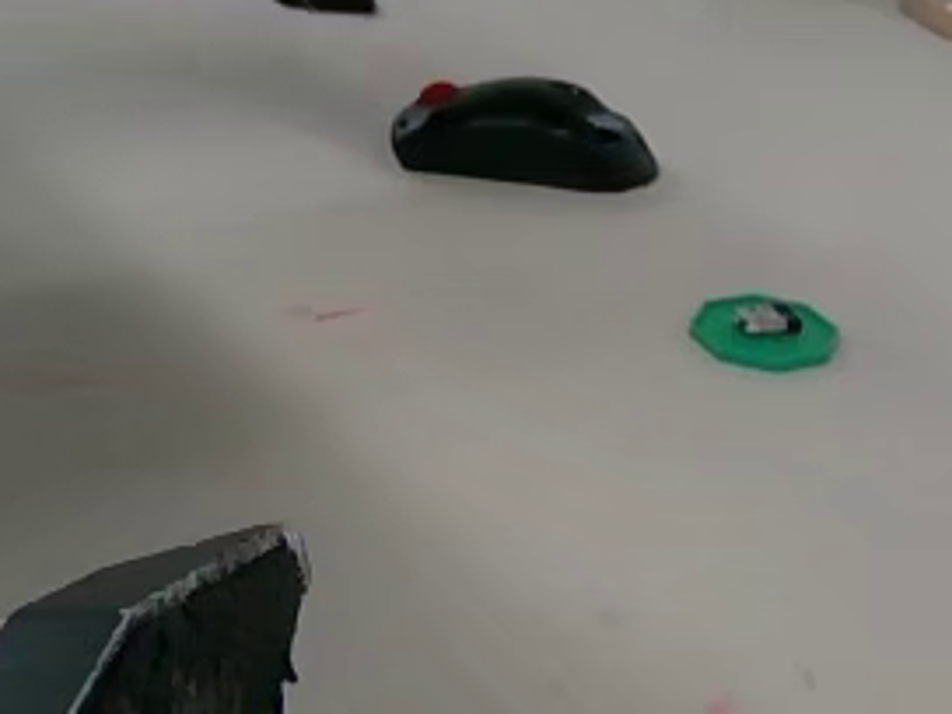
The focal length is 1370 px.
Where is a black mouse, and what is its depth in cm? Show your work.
Pixel: (530, 131)
Endpoints: (402, 115), (645, 144)
Span in pixels = √((645 − 402)² + (144 − 115)²) = 245 px
True span ≈ 9.5 cm
Depth = focal length × true span ÷ span in pixels = 1370 × 9.5 ÷ 245 = 53.1 cm
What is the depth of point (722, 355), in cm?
42.3
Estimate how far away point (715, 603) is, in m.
0.316
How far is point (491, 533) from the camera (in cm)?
33.1
